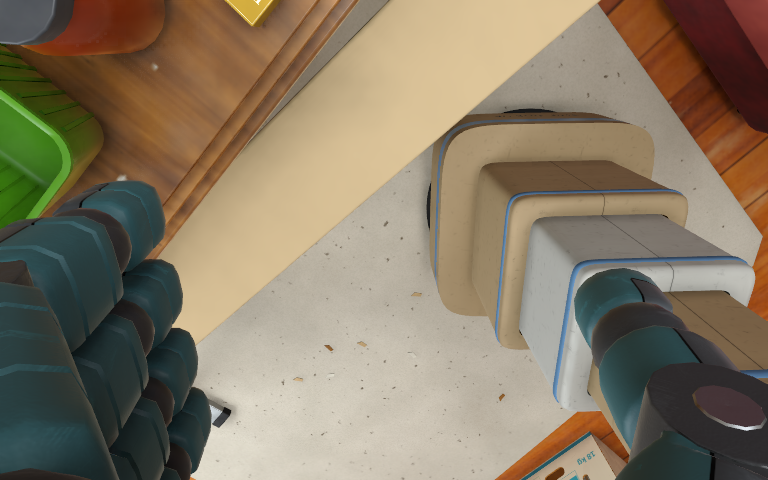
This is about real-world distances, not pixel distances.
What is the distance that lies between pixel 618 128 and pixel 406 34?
2.282 ft

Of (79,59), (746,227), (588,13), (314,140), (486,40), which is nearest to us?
(79,59)

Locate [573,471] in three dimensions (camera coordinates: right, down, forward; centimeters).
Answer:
(66.5, 81.2, 164.1)

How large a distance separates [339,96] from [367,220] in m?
0.729

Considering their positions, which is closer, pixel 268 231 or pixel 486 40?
pixel 486 40

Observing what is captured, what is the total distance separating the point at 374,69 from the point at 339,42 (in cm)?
61.4

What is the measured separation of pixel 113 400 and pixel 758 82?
1339 mm

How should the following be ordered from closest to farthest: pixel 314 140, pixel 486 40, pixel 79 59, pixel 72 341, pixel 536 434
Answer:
pixel 72 341
pixel 79 59
pixel 486 40
pixel 314 140
pixel 536 434

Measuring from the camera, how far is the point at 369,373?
155.3 centimetres

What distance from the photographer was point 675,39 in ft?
3.899

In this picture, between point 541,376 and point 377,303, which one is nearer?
point 377,303

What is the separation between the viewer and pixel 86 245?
0.355ft

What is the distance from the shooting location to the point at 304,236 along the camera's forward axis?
71.8cm

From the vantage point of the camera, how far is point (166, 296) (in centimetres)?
15.3

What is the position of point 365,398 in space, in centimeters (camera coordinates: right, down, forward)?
(-6.3, 54.0, 159.4)

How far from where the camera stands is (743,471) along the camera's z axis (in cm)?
8.6

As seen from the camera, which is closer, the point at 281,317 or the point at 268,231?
the point at 268,231

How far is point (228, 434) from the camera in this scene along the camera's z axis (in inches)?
64.25

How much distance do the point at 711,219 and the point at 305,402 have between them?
1395 millimetres

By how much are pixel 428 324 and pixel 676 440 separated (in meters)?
1.413

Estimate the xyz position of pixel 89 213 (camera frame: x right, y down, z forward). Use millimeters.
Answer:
(-78, -7, 124)

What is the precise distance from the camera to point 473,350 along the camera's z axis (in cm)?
153.4

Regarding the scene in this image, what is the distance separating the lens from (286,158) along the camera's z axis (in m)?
0.664
